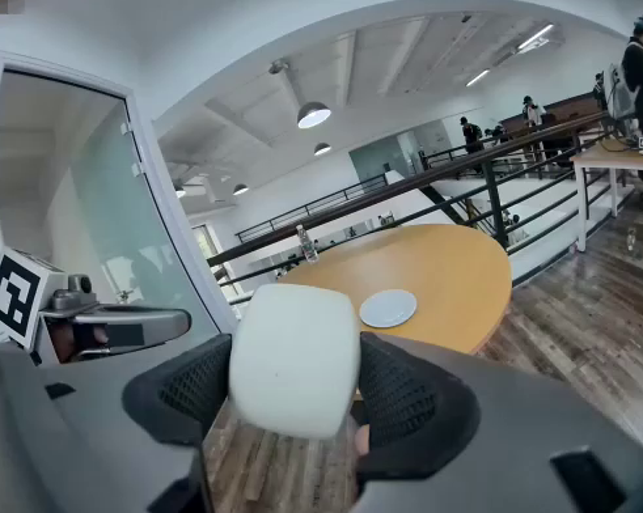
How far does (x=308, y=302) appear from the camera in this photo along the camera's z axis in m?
0.092

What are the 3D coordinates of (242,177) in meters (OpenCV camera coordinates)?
(-2.712, -2.753, 6.174)

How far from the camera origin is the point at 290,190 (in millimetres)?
6392

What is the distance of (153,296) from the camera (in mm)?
950

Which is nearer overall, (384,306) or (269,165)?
(384,306)

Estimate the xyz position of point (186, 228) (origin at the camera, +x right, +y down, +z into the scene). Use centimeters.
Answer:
(-90.2, -17.7, 113.4)

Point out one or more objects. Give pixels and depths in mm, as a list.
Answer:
- white rounded block (291, 356): 75 mm

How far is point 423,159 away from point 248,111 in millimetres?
5377

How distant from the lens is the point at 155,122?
0.964 meters

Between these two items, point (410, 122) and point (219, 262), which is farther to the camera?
point (410, 122)

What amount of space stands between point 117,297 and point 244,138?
5.171m

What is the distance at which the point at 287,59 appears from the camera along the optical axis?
259.1 centimetres

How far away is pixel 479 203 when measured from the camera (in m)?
4.397

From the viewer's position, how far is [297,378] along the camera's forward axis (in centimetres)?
7.4

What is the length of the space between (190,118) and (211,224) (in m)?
3.833

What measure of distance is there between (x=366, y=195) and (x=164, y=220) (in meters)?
1.285

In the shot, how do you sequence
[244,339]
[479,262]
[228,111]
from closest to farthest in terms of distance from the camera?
[244,339] → [479,262] → [228,111]

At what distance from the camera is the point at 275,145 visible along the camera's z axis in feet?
19.093
